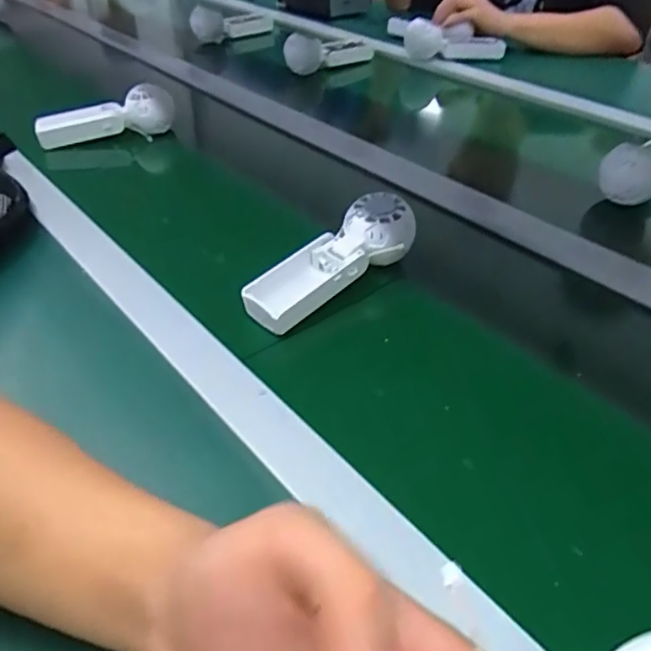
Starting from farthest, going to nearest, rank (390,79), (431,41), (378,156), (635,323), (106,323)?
1. (390,79)
2. (431,41)
3. (378,156)
4. (635,323)
5. (106,323)

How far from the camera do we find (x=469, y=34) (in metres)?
1.008

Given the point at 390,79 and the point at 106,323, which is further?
the point at 390,79

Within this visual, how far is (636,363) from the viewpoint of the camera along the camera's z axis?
490mm

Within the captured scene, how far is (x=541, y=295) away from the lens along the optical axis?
530mm

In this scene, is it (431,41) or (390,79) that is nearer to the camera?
(431,41)

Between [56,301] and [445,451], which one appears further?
[445,451]

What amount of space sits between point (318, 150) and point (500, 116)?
27.85 inches

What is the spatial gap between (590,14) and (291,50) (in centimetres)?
53.4

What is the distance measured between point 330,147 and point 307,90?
338 mm

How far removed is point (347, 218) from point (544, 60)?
81.8 centimetres

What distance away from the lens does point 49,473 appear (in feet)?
0.837

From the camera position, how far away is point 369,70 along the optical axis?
104.7cm

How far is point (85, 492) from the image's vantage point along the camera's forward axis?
0.252 metres

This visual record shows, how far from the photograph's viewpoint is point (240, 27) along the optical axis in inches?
45.36

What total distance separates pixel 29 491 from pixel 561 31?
3.711 ft

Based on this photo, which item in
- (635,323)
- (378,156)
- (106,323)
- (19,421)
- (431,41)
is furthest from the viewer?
(431,41)

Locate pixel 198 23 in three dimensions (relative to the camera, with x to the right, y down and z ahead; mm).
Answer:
(-248, -592, 1110)

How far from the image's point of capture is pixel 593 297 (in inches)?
20.11

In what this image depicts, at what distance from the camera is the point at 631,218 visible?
622mm

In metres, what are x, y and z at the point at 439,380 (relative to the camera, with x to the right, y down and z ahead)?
(0.108, 0.052, 0.536)

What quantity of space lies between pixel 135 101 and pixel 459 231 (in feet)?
1.518

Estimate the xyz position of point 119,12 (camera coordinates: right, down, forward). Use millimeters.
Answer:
(-654, -997, 1803)
